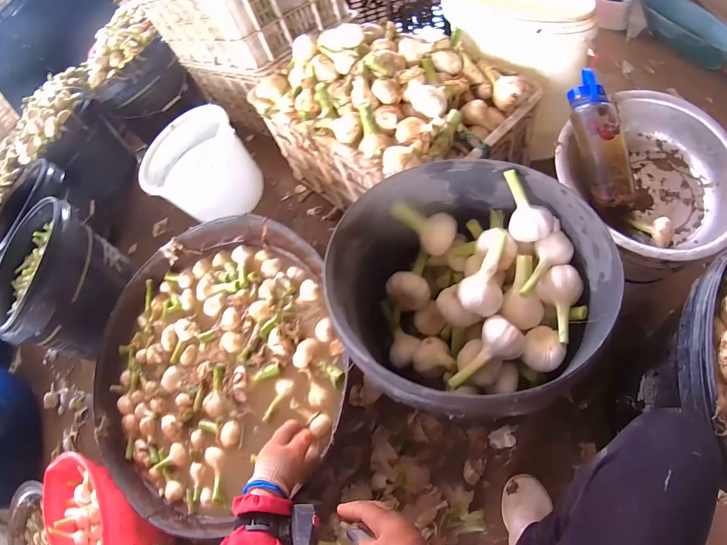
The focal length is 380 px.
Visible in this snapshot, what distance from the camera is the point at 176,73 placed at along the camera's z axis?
3.885ft

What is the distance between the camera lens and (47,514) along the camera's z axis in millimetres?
475

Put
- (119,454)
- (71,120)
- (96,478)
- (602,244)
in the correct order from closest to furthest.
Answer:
(602,244)
(96,478)
(119,454)
(71,120)

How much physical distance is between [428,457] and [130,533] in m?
0.588

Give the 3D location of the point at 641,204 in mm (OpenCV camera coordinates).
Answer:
(455, -125, 493)

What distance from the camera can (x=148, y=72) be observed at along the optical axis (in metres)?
1.066

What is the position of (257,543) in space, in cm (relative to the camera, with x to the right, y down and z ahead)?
(-11.3, 28.6, 31.6)

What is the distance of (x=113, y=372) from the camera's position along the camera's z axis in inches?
27.72

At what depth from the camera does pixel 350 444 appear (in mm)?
642

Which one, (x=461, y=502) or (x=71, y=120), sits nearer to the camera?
(x=461, y=502)

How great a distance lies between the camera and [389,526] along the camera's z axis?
33.9 centimetres

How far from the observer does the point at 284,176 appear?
1102mm

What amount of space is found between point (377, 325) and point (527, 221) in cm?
25.2

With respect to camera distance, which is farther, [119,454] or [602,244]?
[119,454]

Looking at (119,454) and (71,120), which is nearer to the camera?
(119,454)

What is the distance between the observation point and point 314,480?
2.021ft

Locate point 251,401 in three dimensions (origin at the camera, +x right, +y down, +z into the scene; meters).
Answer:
(-0.194, 0.220, 0.607)

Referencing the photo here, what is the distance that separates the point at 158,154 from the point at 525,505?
1.174 metres

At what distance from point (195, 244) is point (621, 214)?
0.834 metres

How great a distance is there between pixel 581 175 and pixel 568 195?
0.518ft

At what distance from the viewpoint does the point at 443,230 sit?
502 mm

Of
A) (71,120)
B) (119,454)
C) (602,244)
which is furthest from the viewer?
(71,120)

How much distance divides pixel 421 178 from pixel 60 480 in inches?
35.65
